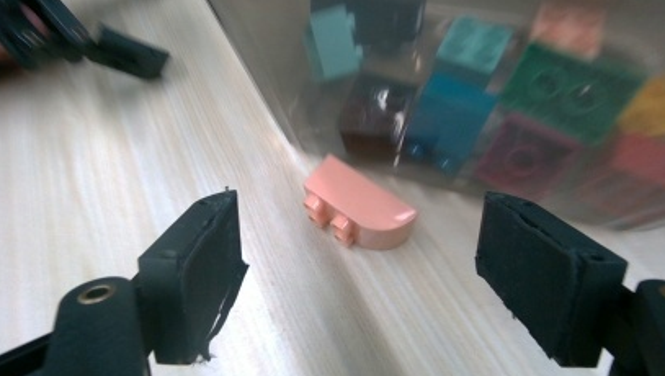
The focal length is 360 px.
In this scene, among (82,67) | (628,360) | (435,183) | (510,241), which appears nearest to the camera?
(628,360)

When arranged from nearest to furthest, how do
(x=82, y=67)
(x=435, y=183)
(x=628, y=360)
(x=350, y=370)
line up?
(x=628, y=360) < (x=350, y=370) < (x=435, y=183) < (x=82, y=67)

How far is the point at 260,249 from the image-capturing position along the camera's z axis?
0.585ft

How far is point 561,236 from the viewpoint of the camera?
0.07 metres

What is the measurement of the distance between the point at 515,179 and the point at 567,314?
0.11m

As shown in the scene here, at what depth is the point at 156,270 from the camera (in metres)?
0.07

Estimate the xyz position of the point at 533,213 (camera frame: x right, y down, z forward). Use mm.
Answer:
(49, 6, 86)

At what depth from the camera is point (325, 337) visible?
158 mm

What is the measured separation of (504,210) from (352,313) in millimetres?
95

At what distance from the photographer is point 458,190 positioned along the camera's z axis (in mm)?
181

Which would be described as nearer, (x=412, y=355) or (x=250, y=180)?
(x=412, y=355)

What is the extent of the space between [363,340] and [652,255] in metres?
0.14

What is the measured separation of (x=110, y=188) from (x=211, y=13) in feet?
0.47

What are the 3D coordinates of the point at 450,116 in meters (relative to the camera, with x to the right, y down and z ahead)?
(0.053, -0.032, 0.162)

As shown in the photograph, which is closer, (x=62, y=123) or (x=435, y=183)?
(x=435, y=183)

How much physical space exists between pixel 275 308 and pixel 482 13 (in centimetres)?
22.3

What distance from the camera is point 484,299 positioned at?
160mm

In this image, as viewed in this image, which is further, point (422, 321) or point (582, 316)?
point (422, 321)

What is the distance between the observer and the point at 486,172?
169 mm

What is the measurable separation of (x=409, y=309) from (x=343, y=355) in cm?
3.5

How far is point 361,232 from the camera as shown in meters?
0.15

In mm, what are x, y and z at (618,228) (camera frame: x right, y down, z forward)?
(136, 19, 169)

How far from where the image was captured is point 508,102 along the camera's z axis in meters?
0.17
